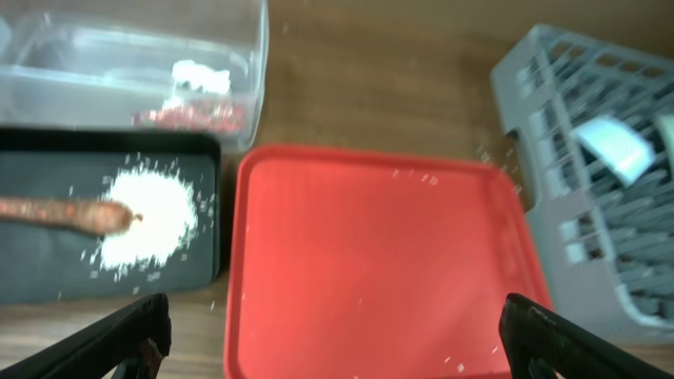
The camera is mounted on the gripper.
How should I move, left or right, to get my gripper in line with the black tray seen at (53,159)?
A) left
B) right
A)
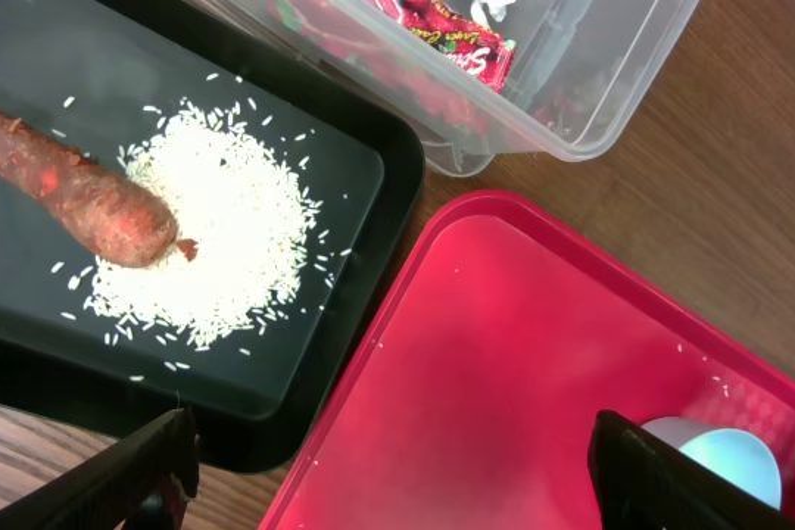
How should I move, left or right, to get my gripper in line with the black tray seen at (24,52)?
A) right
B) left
B)
